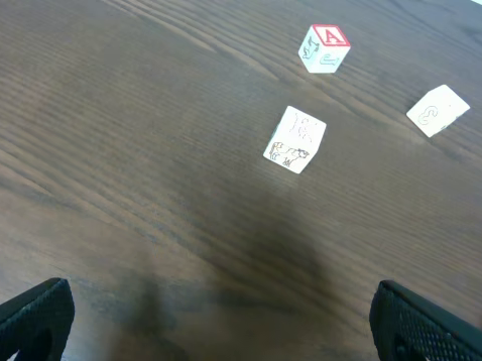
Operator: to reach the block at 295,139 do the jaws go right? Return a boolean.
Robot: True
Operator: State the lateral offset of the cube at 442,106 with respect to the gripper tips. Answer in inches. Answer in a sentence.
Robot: The left-right offset of the cube at 442,106 with respect to the end effector is 7.6 inches to the right.
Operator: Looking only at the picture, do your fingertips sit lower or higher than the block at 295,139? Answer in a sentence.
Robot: The fingertips are lower in the picture.
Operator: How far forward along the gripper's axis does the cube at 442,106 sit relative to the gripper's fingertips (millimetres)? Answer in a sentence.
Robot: Depth-wise, along the approach, the cube at 442,106 lies in front of the fingers by 209 millimetres.
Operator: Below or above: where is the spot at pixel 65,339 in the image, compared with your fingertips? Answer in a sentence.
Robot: The spot at pixel 65,339 appears below the fingertips in the image.
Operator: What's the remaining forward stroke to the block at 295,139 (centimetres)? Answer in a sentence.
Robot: The approach-axis offset between the TCP and the block at 295,139 is 13.8 centimetres.
